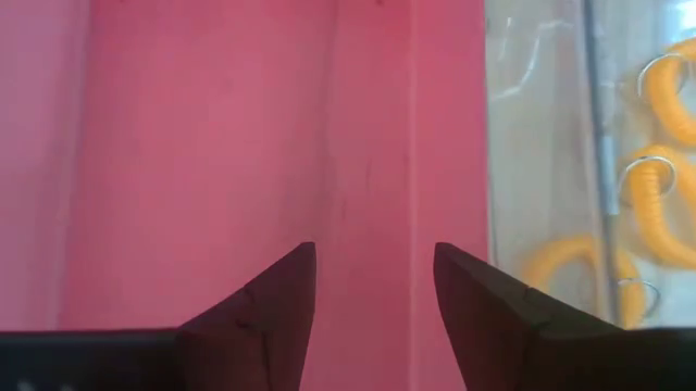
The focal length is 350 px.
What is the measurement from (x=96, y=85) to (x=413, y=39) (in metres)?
0.160

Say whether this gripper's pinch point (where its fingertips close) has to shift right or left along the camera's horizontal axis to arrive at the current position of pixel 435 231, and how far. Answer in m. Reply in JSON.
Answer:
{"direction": "right", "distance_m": 0.033}

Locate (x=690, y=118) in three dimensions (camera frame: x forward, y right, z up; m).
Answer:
(0.172, 0.170, 0.039)

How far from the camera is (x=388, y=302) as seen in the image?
166 millimetres

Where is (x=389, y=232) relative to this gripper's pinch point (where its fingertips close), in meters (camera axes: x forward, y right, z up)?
(0.060, 0.011, 0.002)

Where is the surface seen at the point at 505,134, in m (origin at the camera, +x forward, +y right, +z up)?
(0.174, 0.080, 0.032)

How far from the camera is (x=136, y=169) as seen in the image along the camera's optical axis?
0.170 metres

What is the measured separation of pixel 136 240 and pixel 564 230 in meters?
0.206

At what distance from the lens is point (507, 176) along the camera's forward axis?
0.565 feet

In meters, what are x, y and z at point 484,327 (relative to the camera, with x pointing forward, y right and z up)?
(0.075, 0.030, -0.028)

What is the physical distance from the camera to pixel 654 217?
16.7 cm

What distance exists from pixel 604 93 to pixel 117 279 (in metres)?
0.255

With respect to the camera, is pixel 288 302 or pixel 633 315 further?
pixel 633 315

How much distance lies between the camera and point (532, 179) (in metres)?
0.172

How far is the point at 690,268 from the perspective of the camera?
0.546ft

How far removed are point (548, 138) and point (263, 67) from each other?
0.146 meters

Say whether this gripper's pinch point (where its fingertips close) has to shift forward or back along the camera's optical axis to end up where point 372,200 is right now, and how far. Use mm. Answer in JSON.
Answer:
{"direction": "forward", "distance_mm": 61}

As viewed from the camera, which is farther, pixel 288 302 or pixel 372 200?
pixel 372 200

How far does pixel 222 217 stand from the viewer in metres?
0.168

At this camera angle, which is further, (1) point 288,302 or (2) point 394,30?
(2) point 394,30

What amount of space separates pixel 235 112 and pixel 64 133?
3.32 inches

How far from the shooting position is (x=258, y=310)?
0.064 metres

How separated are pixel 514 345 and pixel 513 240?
0.377 ft

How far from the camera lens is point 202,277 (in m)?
0.165

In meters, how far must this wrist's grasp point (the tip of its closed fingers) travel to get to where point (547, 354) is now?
0.058
